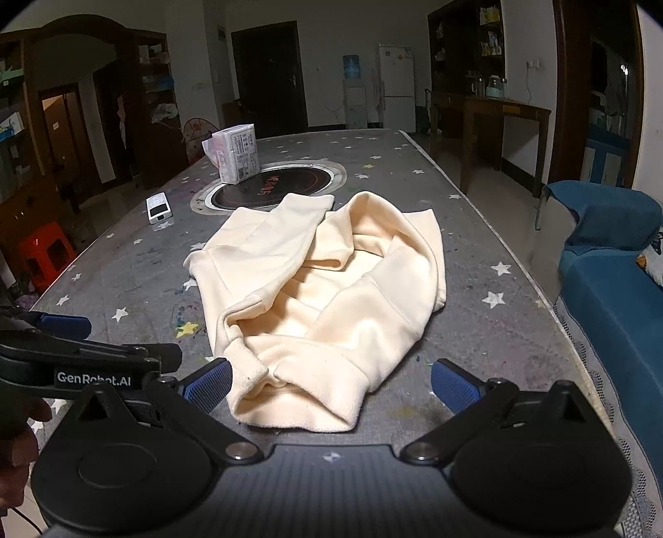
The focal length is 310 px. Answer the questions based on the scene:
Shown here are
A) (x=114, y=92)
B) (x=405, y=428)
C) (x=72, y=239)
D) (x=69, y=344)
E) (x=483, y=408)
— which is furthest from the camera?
(x=114, y=92)

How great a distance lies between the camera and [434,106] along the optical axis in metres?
2.21

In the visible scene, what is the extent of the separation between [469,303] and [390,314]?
9.6 centimetres

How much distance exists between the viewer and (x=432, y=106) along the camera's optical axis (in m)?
2.23

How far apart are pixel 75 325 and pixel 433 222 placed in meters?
0.35

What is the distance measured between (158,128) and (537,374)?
429.3 centimetres

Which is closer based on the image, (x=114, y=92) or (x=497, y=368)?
(x=497, y=368)

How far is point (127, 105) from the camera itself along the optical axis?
2660mm

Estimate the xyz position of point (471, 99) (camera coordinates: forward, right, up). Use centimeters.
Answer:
(166.9, 96.6, 128.8)

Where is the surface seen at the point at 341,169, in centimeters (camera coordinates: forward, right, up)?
(59.5, 2.1, 23.8)

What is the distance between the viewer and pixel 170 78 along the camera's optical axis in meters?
3.08

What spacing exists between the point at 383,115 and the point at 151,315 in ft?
14.84

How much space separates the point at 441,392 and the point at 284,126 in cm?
499.2

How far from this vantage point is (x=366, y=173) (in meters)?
0.57

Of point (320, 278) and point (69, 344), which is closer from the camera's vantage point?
point (69, 344)

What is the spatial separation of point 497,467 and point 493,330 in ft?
0.68

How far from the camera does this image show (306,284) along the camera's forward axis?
0.28 metres

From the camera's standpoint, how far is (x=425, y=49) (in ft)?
11.51

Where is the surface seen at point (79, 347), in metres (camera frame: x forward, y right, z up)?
(0.101, -0.113, -0.027)

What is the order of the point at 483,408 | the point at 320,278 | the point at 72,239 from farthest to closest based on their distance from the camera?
the point at 72,239 > the point at 320,278 > the point at 483,408

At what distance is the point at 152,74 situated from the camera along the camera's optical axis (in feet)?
8.91

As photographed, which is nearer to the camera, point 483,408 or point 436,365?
point 483,408

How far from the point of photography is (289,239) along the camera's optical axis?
34.7 centimetres
